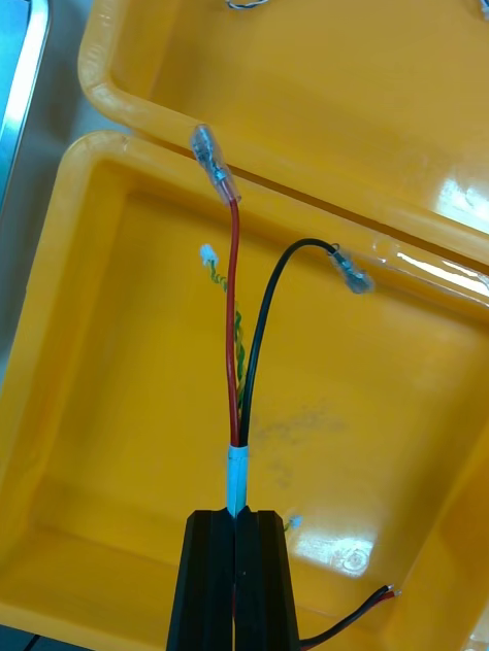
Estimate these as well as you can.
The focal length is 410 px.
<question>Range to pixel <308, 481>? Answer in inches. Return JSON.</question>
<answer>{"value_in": 12.2}</answer>
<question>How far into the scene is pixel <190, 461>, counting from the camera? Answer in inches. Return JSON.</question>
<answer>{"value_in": 12.0}</answer>
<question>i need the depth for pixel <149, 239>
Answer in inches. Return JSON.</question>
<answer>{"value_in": 10.8}</answer>
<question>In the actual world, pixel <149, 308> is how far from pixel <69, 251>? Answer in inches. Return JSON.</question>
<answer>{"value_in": 3.1}</answer>
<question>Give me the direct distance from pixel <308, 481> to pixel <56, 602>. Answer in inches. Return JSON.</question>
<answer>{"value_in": 7.4}</answer>
